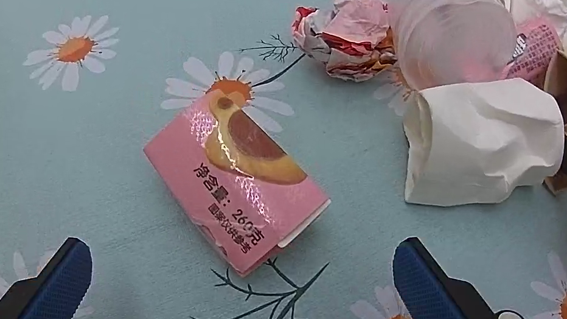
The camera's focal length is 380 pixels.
Before I pick it up, is the pink carton seen at (236, 183) wider than 8 centimetres?
=> no
How far does the camera sit from the pink carton seen at (236, 183)? Round it.
=> 13 centimetres
What's the real length of the pink carton seen at (236, 183), longest dimension? Round it.
=> 6 centimetres
